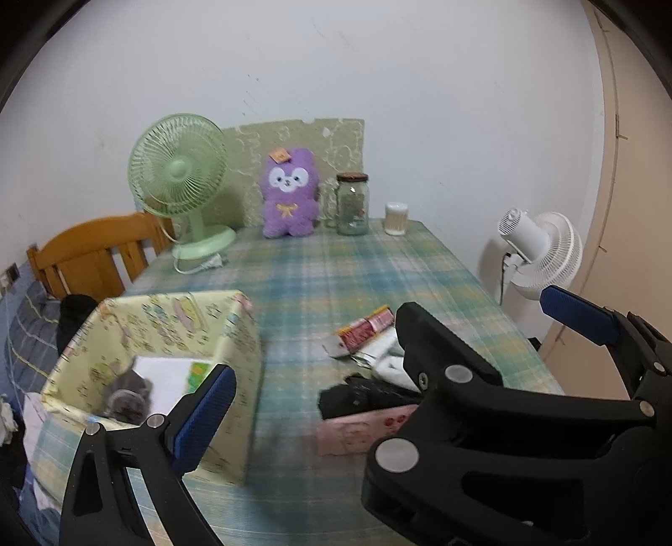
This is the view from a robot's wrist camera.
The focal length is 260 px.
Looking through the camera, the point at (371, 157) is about 605 millimetres away.
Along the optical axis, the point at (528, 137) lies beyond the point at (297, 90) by 76 millimetres.
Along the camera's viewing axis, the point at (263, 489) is 164 millimetres out.
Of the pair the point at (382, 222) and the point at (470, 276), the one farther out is the point at (382, 222).
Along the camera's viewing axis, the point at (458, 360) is 65 millimetres out.
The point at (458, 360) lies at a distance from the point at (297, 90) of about 682 millimetres.
